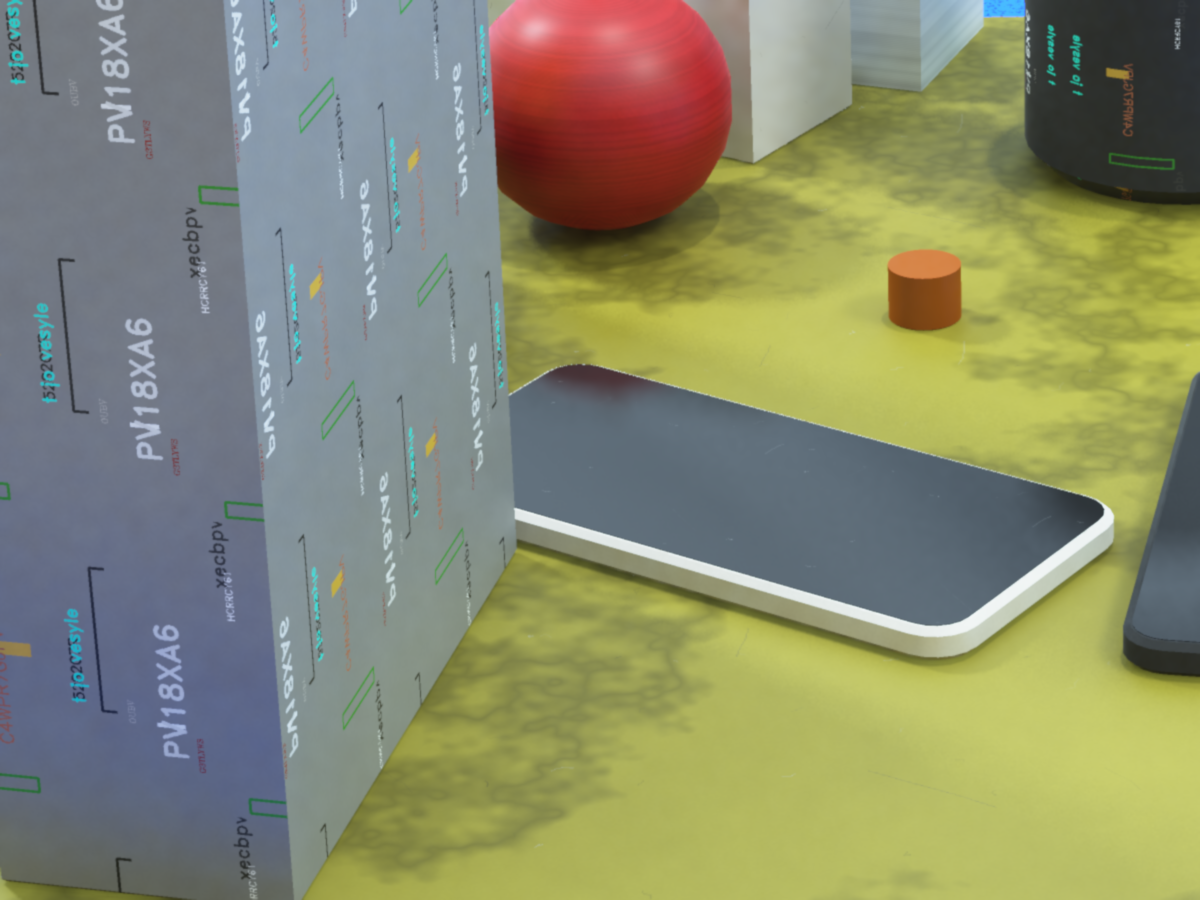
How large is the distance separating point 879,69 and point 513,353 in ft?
0.65

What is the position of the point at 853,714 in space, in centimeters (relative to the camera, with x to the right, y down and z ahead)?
(5.4, 5.6, 103.4)

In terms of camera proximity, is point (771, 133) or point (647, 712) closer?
point (647, 712)

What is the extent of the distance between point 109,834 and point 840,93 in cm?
43.8

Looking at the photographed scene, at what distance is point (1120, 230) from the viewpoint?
4.139 ft

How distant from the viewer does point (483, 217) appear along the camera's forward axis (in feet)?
3.48

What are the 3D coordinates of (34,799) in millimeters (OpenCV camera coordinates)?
(-113, 70, 974)

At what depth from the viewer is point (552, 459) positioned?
44.63 inches

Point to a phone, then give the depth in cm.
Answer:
(788, 513), 110.3 cm

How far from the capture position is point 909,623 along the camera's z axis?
1053 mm

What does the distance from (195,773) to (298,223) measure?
0.367ft

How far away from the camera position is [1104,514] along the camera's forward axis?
3.598ft

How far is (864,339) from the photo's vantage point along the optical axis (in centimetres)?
120.7

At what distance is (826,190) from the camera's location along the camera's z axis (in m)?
1.29

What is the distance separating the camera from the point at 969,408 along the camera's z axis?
3.834 ft

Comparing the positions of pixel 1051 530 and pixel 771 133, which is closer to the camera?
pixel 1051 530

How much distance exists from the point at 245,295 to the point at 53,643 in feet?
0.30
